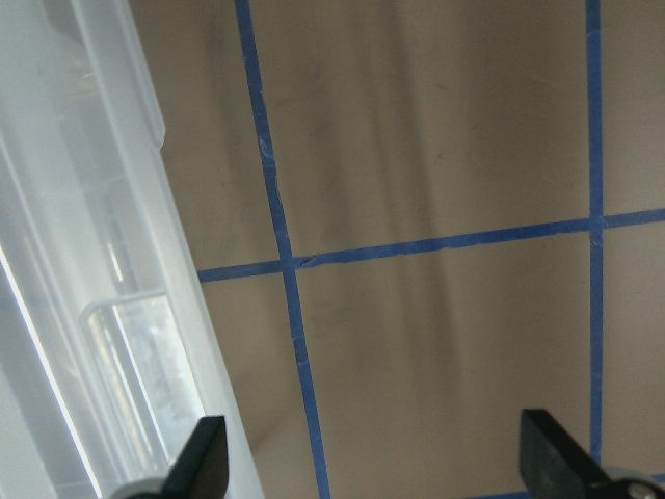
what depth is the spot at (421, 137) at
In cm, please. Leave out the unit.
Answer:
34.9
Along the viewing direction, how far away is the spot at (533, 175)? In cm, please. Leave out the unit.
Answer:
35.6
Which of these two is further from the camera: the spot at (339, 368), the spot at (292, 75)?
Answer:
spot at (339, 368)
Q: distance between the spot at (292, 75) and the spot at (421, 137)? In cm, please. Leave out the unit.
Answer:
10.1
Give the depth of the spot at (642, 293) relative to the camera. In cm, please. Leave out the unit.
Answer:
37.8
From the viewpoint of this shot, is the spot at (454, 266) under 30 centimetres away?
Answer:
No.
